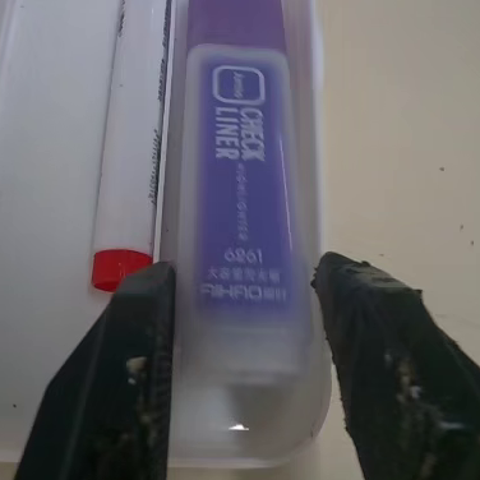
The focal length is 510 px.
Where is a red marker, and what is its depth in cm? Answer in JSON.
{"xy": [134, 118], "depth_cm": 12.7}
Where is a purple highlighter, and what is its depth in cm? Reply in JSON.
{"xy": [240, 181], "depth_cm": 10.3}
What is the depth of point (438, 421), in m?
0.061
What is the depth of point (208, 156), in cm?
10.7
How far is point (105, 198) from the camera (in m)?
0.121
